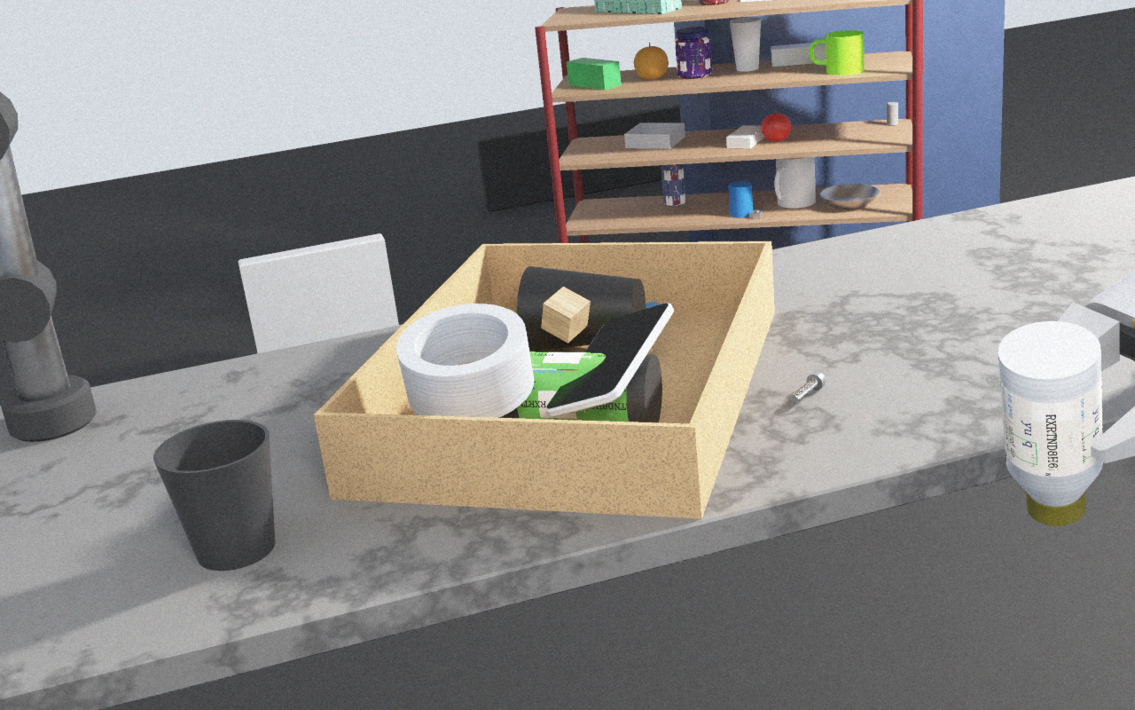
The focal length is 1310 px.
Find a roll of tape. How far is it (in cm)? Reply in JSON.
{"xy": [463, 343], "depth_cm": 109.3}
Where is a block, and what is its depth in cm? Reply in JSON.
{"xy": [565, 314], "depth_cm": 117.2}
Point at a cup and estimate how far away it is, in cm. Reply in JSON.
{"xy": [222, 495], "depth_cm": 92.9}
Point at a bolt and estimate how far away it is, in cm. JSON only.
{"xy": [811, 384], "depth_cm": 112.6}
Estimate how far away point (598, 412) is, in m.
1.07
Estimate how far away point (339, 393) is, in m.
1.05
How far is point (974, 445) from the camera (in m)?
1.02
